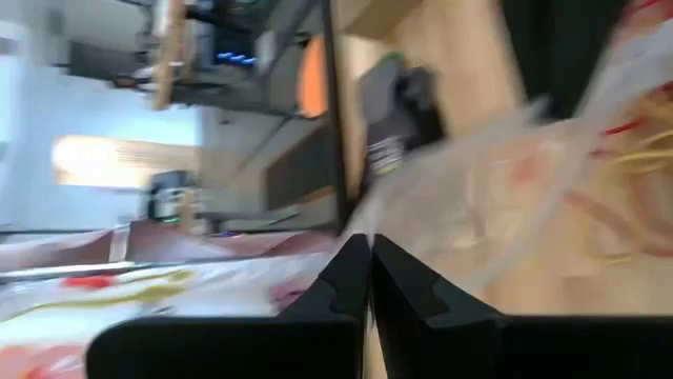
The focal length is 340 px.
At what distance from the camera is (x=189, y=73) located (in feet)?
10.356

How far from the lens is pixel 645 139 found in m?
0.198

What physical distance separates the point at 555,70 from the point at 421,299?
75mm

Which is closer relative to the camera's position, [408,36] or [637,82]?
[637,82]

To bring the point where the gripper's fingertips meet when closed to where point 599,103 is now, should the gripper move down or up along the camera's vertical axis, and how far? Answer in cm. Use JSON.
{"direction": "up", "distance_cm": 7.7}

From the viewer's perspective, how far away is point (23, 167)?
3620 millimetres

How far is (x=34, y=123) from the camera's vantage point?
3688mm

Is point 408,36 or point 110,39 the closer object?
point 408,36

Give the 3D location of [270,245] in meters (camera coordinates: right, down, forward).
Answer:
(-0.335, 0.263, 1.681)

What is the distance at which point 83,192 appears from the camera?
151.72 inches

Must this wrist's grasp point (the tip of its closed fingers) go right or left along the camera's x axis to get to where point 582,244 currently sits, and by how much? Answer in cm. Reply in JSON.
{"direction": "right", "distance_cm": 15.3}

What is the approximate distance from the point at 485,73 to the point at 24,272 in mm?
1199

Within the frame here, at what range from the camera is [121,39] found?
11.639 feet

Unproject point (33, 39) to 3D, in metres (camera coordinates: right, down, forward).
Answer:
(-3.194, -1.596, 3.530)

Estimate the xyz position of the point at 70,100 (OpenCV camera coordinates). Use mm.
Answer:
(-3067, -1051, 3859)

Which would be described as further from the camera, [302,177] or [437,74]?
[302,177]

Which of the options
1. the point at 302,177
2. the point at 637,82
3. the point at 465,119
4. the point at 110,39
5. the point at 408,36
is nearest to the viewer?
the point at 637,82

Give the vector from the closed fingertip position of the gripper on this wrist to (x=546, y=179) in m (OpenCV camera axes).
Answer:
(0.142, -0.029, 0.138)

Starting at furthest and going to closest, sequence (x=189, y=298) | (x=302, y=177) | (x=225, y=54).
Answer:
(x=225, y=54) → (x=302, y=177) → (x=189, y=298)

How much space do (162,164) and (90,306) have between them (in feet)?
12.241

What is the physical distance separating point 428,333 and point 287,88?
2.859m

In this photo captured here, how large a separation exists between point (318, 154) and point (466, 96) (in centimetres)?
203.9

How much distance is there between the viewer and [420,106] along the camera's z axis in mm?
346

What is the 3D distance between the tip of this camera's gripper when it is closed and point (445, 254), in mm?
238

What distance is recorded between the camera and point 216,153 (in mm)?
4973

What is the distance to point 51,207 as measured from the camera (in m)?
3.686

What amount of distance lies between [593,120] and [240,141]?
13.177 ft
